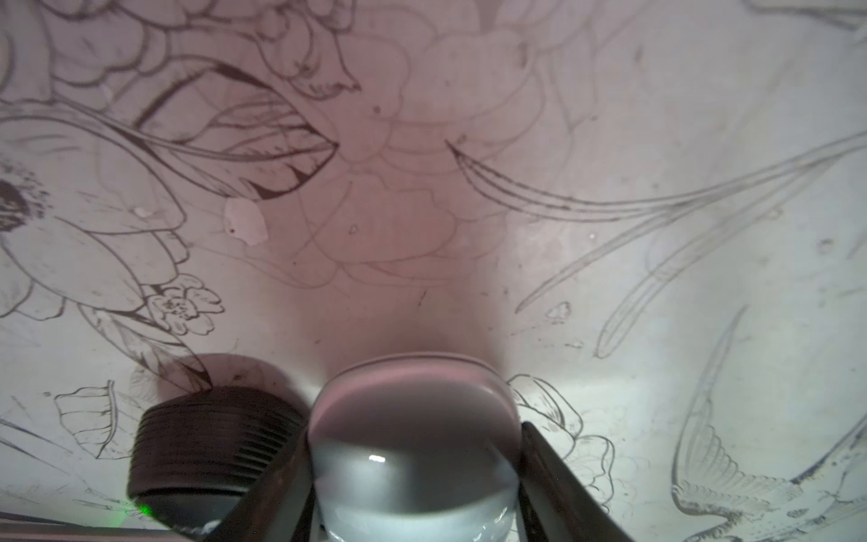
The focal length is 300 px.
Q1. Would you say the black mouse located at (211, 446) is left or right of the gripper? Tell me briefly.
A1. left

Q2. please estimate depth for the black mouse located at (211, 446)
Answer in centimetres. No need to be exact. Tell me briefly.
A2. 9 centimetres, roughly.

